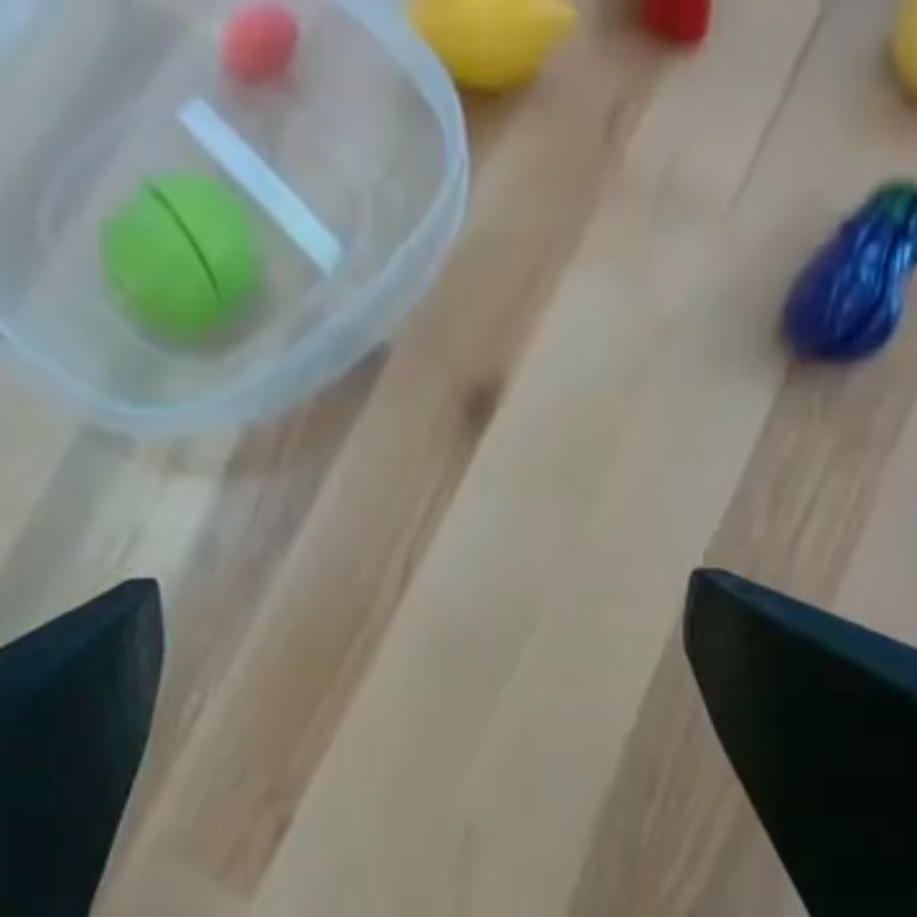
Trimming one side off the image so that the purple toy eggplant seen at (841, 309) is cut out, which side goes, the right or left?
right

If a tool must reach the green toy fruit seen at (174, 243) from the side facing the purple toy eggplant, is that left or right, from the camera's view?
right

